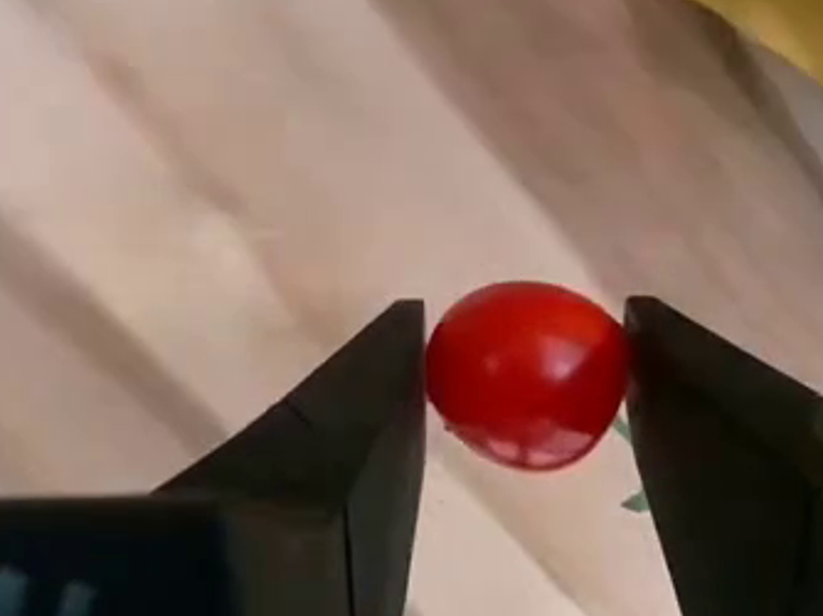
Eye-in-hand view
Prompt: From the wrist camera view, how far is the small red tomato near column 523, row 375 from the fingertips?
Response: 14 mm

